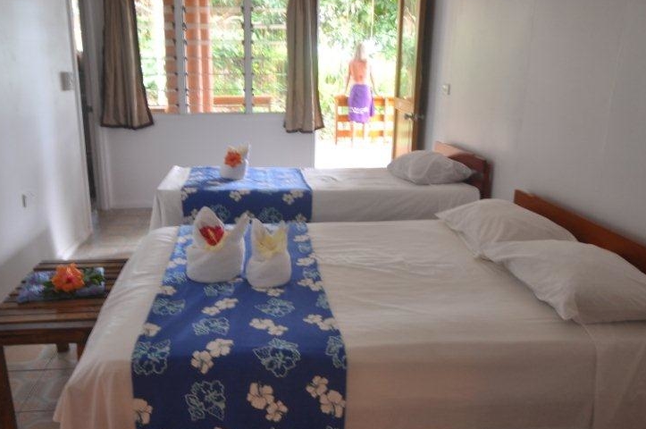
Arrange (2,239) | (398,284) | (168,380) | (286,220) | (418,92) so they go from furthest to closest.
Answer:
(418,92) → (286,220) → (2,239) → (398,284) → (168,380)

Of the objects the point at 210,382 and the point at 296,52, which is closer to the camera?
the point at 210,382

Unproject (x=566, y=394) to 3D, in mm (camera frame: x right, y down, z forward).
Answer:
(748, 558, 1771)

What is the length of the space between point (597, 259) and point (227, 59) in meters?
4.05

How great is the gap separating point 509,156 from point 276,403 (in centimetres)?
218

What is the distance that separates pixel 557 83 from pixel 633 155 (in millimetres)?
639

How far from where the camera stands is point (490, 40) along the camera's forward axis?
3.47m

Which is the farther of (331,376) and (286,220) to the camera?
(286,220)

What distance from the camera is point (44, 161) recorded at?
351 centimetres

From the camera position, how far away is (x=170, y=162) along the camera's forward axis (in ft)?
17.1

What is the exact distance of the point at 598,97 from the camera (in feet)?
7.99

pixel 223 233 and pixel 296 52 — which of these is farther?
pixel 296 52

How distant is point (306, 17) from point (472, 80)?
196 centimetres

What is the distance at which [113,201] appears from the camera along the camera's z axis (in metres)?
5.17

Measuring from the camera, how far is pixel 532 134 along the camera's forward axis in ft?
9.75

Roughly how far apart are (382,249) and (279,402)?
105cm

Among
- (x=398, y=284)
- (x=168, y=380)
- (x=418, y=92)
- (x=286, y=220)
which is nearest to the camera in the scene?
(x=168, y=380)

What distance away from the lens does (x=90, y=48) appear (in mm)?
4868

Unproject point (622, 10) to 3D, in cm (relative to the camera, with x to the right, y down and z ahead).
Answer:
(117, -80, 229)

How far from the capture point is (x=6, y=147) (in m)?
2.93

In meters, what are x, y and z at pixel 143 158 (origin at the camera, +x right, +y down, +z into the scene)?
(-1.71, -0.53, 5.16)

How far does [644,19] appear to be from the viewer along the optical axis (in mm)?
2168

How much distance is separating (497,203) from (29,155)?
8.83ft
